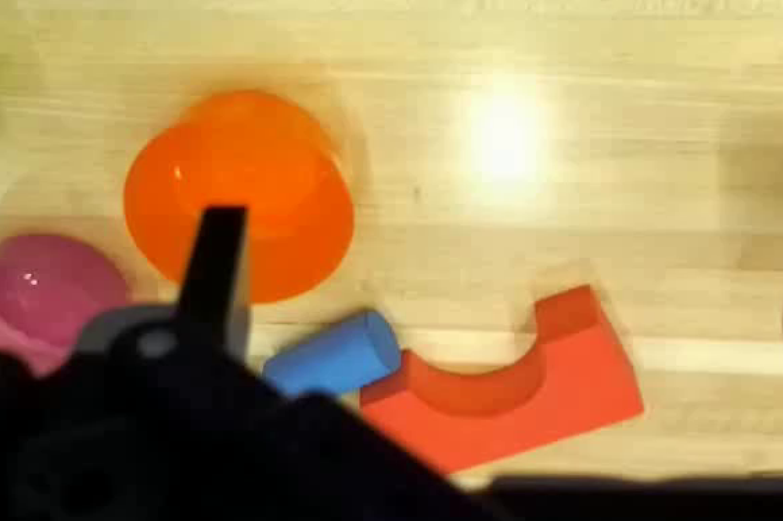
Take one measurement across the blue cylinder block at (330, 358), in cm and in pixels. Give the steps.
Real size ≈ 4.0 cm
Edge pixels: (316, 331), (349, 393)
Size in pixels = √((349 − 316)² + (393 − 331)²) = 70 px
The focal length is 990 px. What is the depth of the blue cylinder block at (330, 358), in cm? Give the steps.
Distance from the camera = focal length × real size / size in pixels = 990 × 4.0 / 70 = 56.6 cm
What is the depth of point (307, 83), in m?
0.513
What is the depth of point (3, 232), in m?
0.577
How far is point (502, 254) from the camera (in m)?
0.563
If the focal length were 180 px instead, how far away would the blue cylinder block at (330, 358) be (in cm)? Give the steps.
Distance from the camera = focal length × real size / size in pixels = 180 × 4.0 / 70 = 10.3 cm
